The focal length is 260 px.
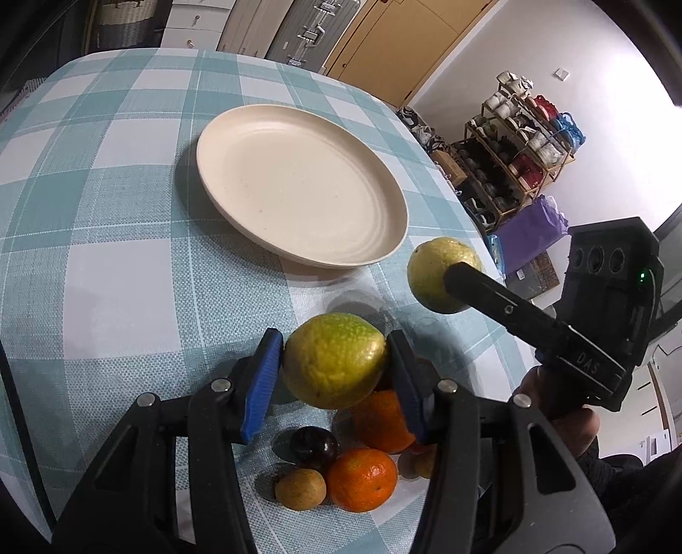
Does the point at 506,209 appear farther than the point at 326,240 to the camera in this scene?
Yes

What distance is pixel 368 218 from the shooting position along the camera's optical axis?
0.806ft

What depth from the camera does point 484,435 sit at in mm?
62

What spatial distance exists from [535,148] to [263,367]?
174.7cm

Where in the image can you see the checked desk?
(107, 256)

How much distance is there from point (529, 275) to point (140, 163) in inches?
73.54

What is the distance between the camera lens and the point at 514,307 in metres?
0.12

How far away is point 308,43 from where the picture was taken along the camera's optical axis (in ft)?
3.64

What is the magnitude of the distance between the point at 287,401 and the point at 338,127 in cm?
27.1

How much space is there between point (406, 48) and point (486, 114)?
975 mm

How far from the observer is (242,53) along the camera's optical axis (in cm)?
105.7

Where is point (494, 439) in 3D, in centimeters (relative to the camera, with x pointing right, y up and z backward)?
(5.2, -5.6, -6.0)

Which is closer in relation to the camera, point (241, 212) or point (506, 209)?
point (241, 212)

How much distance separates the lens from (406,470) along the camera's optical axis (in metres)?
0.14

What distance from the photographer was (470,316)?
26.3cm

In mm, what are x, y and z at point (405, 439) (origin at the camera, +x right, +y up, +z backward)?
(38, -93, -116)

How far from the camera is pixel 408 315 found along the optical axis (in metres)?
0.21

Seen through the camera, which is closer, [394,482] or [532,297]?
[394,482]
